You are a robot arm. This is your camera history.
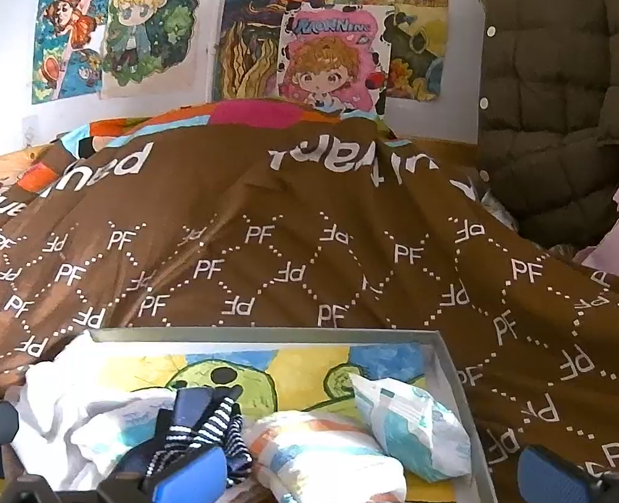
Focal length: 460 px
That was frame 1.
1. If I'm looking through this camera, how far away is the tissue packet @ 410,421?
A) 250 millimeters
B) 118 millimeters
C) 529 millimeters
A
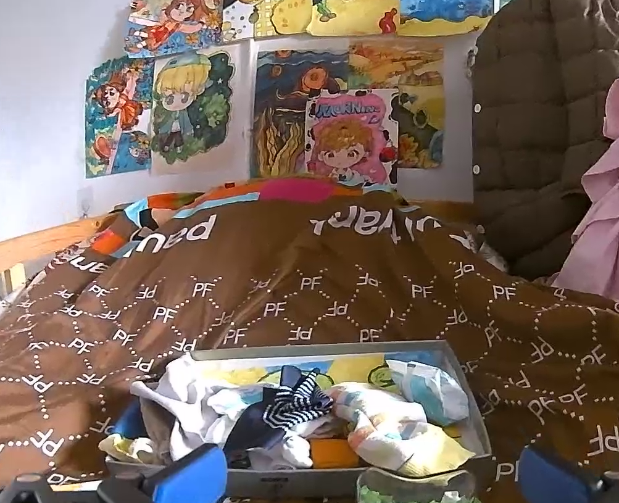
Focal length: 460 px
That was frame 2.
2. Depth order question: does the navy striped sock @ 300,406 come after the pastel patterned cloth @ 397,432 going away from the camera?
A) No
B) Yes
B
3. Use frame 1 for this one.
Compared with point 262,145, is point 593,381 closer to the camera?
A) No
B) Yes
B
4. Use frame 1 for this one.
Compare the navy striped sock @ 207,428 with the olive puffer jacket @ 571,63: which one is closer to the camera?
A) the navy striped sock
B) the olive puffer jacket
A
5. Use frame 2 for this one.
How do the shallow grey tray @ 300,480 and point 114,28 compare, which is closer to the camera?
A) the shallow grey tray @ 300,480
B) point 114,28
A
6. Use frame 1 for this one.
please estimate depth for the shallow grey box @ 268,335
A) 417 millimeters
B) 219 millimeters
A
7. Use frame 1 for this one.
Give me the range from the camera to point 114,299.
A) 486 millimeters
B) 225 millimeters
A
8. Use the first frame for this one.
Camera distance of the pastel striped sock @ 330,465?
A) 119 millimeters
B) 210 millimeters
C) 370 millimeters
B
